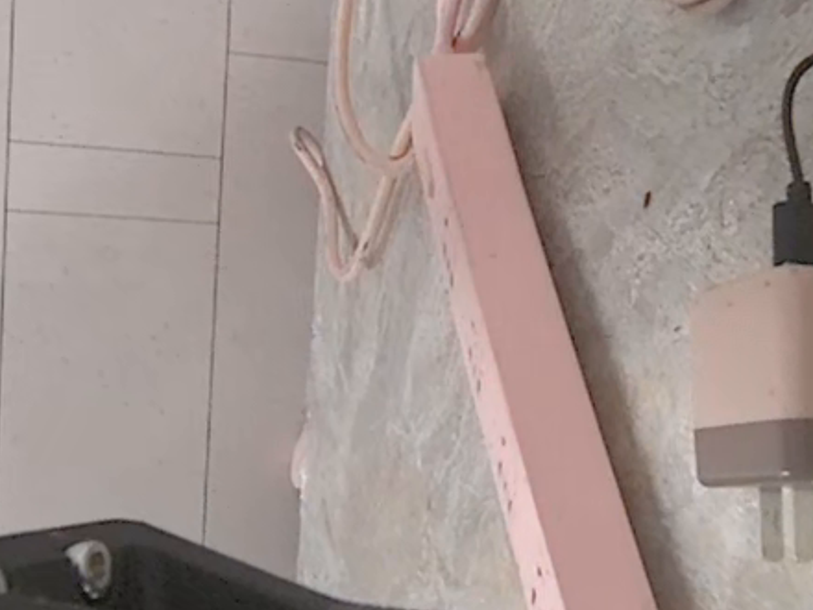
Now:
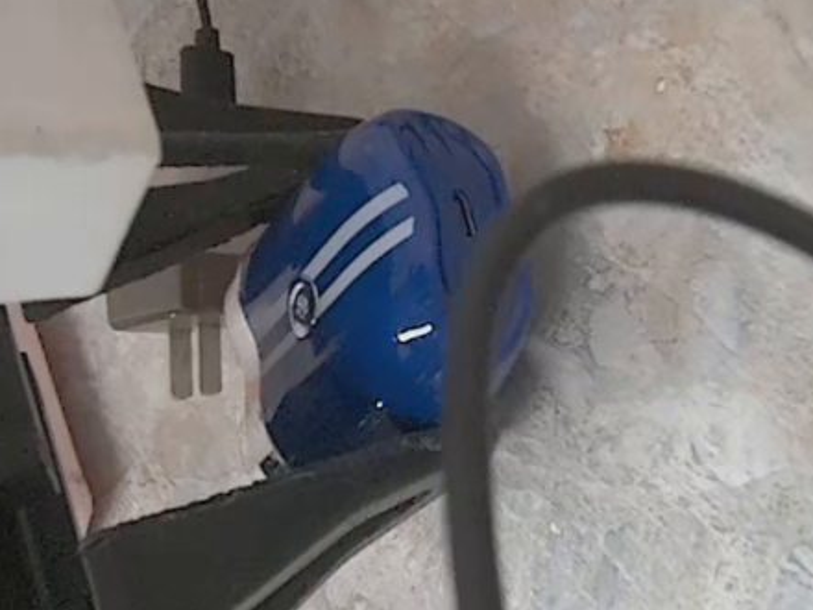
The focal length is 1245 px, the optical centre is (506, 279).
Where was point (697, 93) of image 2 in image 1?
out of view
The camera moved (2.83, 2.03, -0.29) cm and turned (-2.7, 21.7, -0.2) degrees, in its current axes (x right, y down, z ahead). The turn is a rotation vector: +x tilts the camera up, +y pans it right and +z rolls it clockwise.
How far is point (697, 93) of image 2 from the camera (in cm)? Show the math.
Match in image 1: out of view, so can't triangulate
Estimated depth: about 21.4 cm
